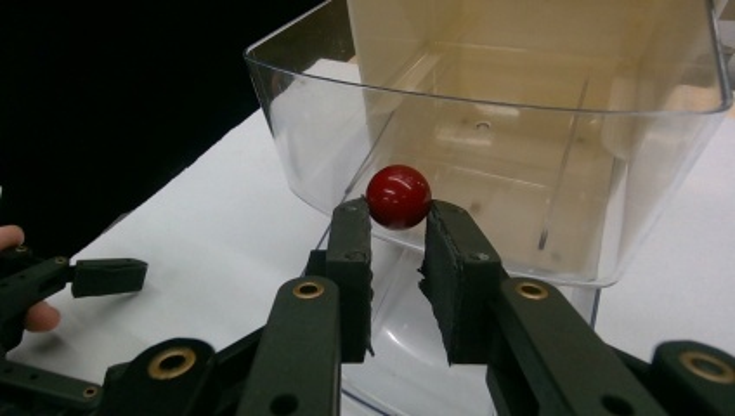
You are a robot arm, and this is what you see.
Tell me the distance from the viewpoint to the spot at pixel x=437, y=345. Round it.
Answer: 21 centimetres
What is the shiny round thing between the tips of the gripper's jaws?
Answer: It is a small, glossy ball.
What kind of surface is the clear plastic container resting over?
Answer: It is over a flat white surface, like a tabletop.
Estimate the distance between the camera and the small red ball knob at x=397, y=196. Round it.
Answer: 10 centimetres
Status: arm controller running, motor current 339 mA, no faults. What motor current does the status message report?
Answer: The status message reports a motor current of 339 mA.
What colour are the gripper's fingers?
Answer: The gripper's fingers are black.
From the camera's point of view, how much farther is the spot at pixel x=604, y=290 than the spot at pixel x=461, y=321? Round it.
Answer: 15 centimetres
Not the pixel distance, the real one: how far is the spot at pixel x=385, y=293 from the small red ball knob at x=397, y=196? Round it.
Answer: 15 centimetres
